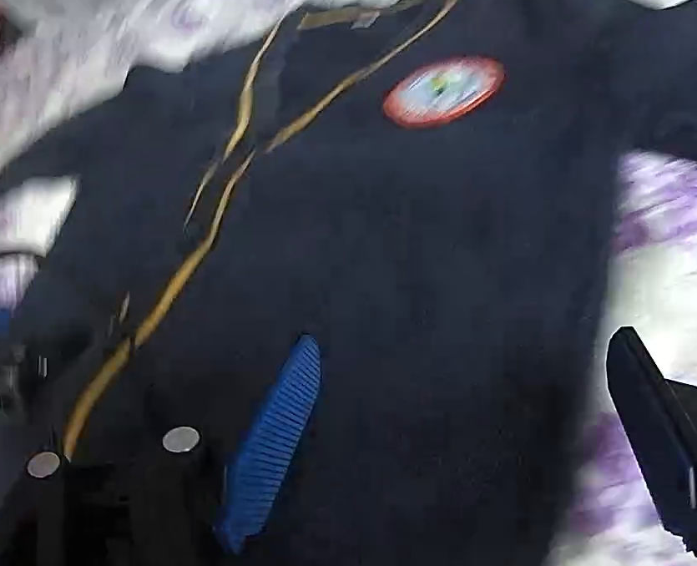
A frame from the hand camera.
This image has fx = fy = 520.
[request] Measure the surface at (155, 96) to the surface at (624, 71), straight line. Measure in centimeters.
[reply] The Euclidean distance from the surface at (155, 96) to the surface at (624, 71) measures 32.9cm.
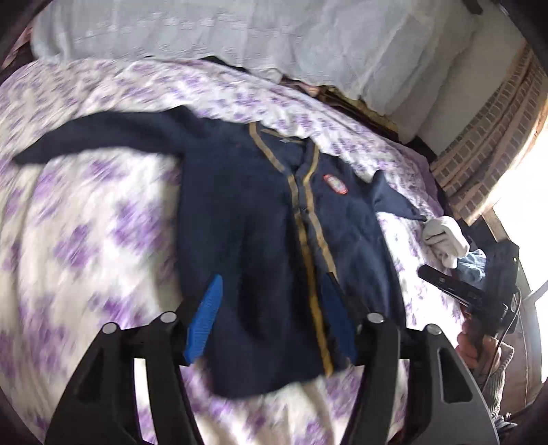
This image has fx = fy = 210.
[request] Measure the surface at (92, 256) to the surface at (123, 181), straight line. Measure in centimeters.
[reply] The Euclidean distance from the surface at (92, 256) to the surface at (123, 181) measures 9.6cm.
